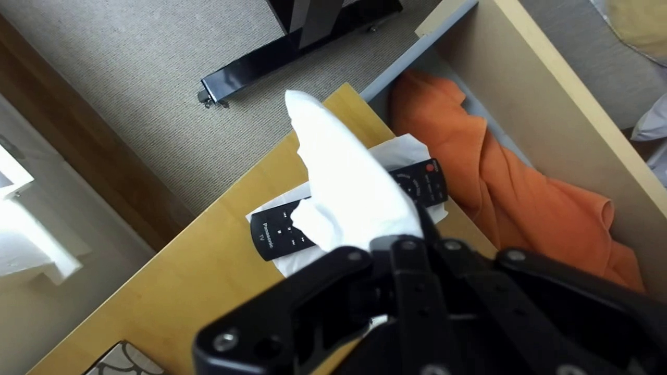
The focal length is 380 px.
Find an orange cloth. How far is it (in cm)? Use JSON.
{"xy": [533, 212], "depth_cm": 65.8}
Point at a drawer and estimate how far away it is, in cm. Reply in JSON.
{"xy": [487, 50], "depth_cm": 59.4}
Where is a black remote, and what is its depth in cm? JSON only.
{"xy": [279, 240], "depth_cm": 38.0}
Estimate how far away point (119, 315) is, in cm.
37.5
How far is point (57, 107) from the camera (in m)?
1.07
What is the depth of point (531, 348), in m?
0.07
